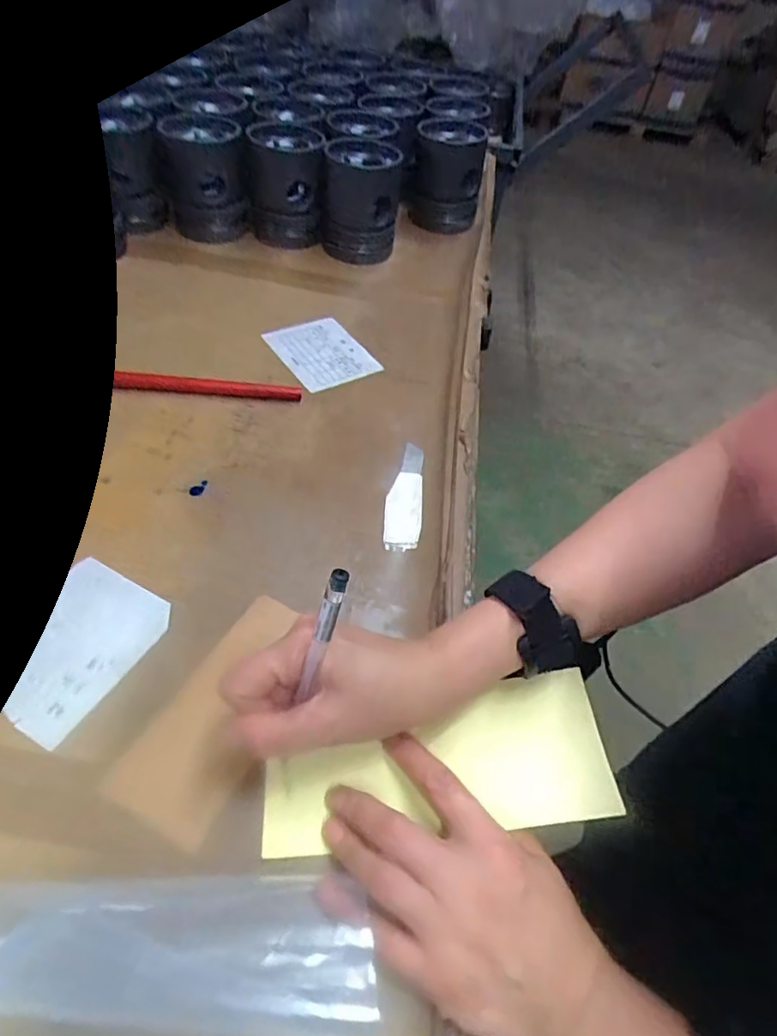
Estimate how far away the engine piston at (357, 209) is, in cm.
73.7
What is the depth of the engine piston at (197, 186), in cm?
70.5
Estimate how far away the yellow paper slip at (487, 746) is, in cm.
31.8
